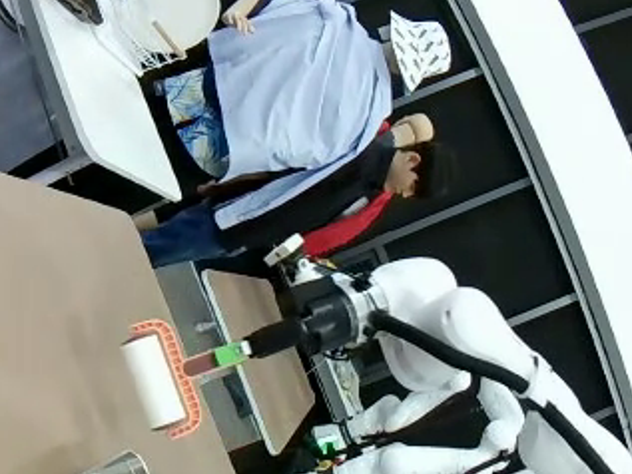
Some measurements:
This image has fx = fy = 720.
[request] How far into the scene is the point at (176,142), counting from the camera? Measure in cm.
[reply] 208.0 cm
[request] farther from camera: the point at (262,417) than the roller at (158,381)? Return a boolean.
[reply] true
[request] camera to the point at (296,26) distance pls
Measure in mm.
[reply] 1966 mm
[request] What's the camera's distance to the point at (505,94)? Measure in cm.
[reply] 425.3 cm
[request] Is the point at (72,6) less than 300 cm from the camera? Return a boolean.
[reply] true
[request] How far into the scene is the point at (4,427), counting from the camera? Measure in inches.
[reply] 22.7 in
